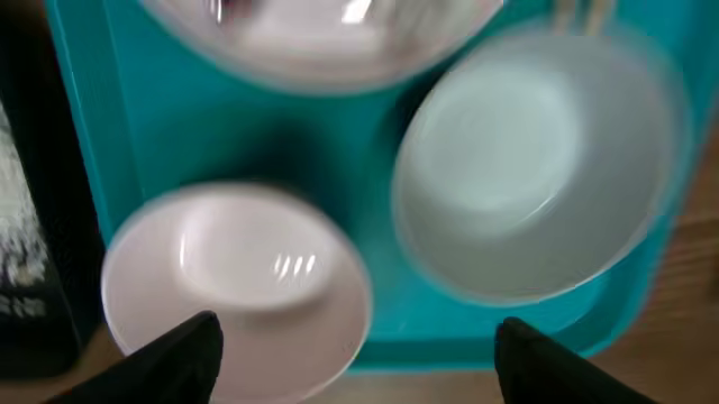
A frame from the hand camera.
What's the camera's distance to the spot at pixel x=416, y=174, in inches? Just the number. 7.2
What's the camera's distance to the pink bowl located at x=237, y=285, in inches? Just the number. 8.3
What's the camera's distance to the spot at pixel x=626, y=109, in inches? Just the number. 6.3
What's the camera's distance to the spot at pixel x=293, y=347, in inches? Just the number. 8.0
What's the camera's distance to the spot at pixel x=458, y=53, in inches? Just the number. 6.9
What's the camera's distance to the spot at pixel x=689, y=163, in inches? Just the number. 7.8
